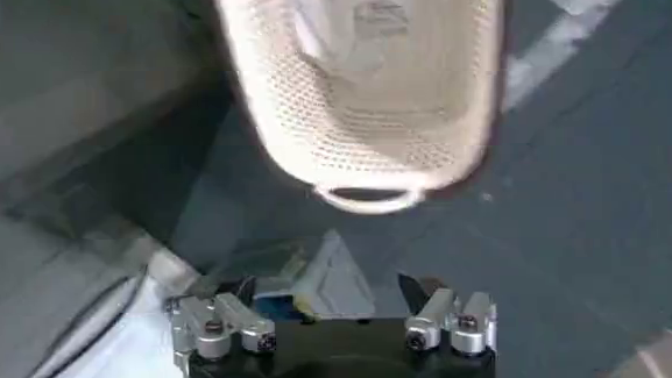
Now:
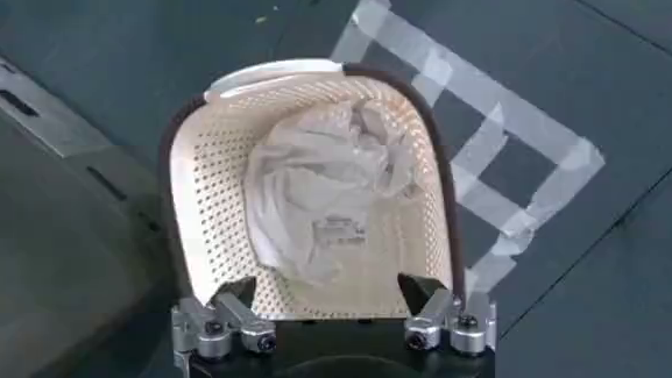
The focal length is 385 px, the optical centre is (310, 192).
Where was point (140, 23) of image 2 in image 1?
out of view
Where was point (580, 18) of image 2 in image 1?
out of view
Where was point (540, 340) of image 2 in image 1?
[584, 134]
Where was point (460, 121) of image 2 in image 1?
out of view
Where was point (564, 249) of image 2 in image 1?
[639, 29]
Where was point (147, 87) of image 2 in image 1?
out of view
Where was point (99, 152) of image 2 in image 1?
out of view
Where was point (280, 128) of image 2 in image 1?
out of view
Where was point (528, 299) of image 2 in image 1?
[580, 91]
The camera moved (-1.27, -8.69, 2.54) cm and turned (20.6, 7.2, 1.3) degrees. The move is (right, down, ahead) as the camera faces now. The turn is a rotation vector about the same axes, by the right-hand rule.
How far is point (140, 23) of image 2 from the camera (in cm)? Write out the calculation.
In image 1: out of view, so can't triangulate
Estimated depth ≈ 55.4 cm
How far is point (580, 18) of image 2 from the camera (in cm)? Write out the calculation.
In image 1: out of view, so can't triangulate
Estimated depth ≈ 40.2 cm
